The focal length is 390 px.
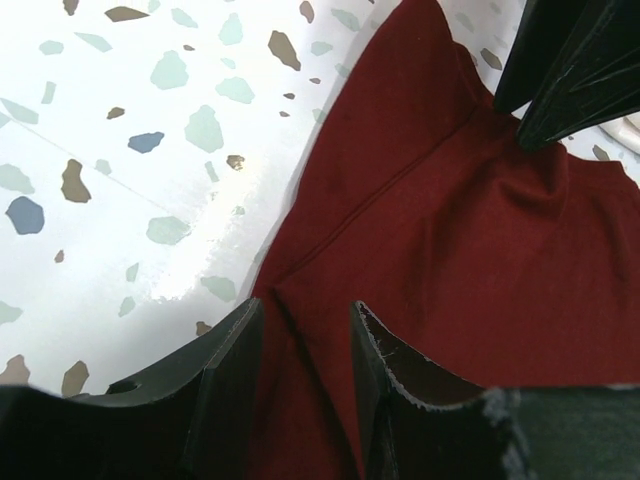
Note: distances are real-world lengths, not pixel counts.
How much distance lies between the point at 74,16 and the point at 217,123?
78 mm

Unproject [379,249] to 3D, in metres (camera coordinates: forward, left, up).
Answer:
(0.207, -0.028, -0.003)

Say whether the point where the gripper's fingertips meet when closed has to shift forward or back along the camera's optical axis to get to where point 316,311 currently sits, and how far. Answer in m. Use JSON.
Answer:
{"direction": "forward", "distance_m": 0.040}

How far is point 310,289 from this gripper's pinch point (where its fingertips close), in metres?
0.041

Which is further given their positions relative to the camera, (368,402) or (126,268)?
(126,268)

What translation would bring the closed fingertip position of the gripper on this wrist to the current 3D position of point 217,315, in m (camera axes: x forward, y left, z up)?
(0.027, 0.041, -0.008)

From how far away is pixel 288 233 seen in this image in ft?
0.627

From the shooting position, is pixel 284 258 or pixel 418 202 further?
pixel 418 202

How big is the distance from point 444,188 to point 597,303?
143mm

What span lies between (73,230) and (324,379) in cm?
12.7

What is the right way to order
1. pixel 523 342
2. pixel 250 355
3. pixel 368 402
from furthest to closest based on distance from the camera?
pixel 523 342 > pixel 250 355 > pixel 368 402

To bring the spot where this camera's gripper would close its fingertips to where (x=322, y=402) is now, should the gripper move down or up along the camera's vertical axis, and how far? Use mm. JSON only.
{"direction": "down", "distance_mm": 49}

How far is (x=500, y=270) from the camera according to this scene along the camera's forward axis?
22.9 centimetres

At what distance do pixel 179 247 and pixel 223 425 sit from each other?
106mm

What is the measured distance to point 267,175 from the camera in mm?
197

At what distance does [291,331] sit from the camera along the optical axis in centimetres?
18.2

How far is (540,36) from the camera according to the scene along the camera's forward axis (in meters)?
0.202

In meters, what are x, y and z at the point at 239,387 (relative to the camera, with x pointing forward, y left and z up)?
(0.101, 0.023, -0.038)

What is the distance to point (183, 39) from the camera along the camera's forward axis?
194mm

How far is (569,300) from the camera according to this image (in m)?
0.257

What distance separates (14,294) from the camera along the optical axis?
149 millimetres

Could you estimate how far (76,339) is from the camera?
6.06 inches

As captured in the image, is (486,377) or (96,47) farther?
(486,377)

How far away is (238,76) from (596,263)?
0.875 feet

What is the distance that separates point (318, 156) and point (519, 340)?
163mm

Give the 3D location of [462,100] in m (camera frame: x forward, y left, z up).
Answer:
(0.245, -0.086, 0.090)

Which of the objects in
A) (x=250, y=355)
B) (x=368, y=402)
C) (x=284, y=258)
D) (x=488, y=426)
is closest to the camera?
(x=488, y=426)
